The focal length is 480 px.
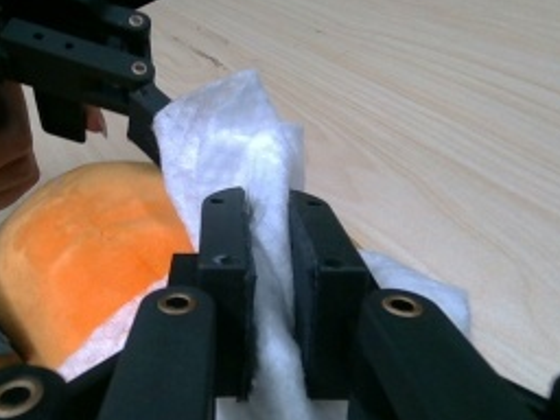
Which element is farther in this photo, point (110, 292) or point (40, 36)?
point (40, 36)

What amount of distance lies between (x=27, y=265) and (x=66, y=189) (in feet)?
0.094

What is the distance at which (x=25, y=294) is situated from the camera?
97 millimetres

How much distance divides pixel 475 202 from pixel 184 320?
0.668 ft

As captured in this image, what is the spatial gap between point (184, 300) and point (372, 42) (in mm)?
337

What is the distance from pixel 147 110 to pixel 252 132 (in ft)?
0.140

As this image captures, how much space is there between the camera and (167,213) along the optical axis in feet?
0.380

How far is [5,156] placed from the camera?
16.7 centimetres

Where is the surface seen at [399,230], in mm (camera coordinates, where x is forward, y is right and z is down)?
(232, 54, 9)

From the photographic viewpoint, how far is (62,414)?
50mm

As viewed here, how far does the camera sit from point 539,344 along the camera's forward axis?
18.6cm

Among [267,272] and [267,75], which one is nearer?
[267,272]

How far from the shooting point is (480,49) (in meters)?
0.330

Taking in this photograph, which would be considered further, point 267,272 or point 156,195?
point 156,195

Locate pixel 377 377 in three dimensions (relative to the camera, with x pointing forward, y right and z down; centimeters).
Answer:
(6.6, 1.3, 2.2)

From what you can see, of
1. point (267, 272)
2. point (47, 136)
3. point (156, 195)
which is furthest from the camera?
point (47, 136)

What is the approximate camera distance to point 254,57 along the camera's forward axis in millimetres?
379

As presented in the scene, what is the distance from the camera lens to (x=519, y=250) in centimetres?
21.5

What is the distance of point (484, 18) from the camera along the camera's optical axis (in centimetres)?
35.8

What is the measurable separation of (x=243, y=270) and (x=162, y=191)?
6.0 cm

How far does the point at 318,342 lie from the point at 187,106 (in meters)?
0.074

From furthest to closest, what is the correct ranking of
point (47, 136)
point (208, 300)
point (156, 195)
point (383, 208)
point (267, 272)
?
point (47, 136) > point (383, 208) > point (156, 195) > point (267, 272) > point (208, 300)

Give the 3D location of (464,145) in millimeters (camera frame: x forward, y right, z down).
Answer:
(267, 97, -35)
